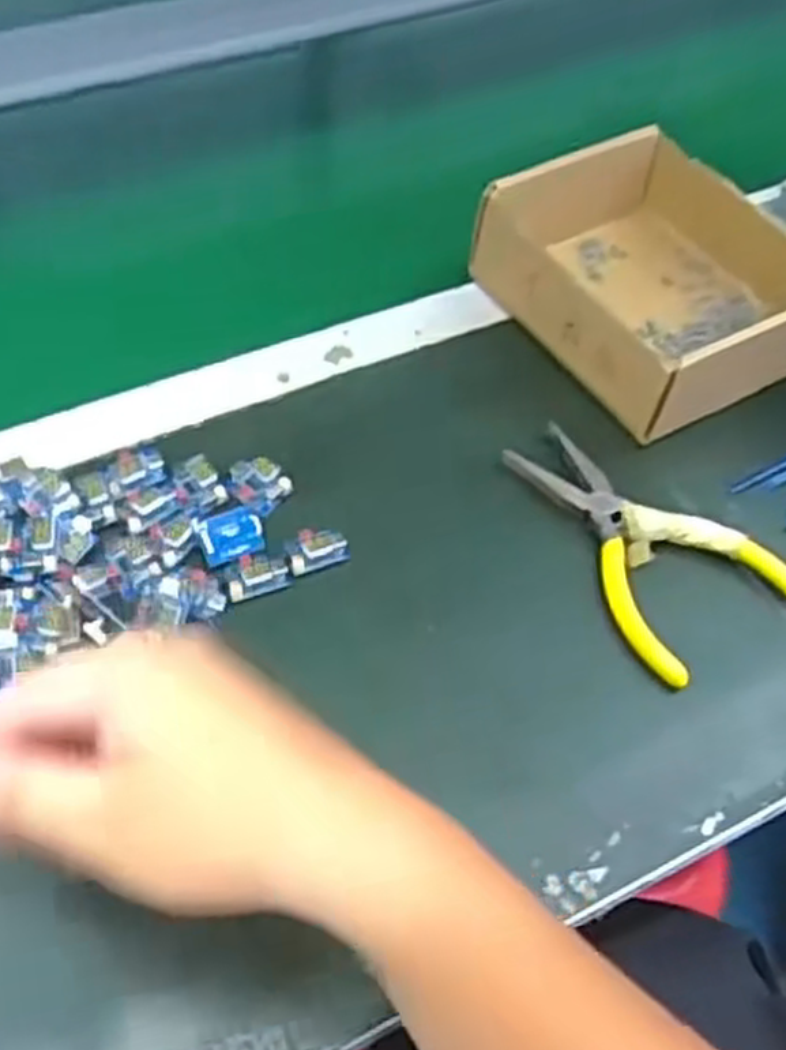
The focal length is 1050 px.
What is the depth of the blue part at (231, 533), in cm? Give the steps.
Edge pixels: (199, 547), (263, 526)
Physical size ≈ 3.2 cm
Size in pixels = √((263 - 199)² + (547 - 526)²) = 67 px
Depth = focal length × physical size / size in pixels = 1050 × 3.2 / 67 = 50.1 cm
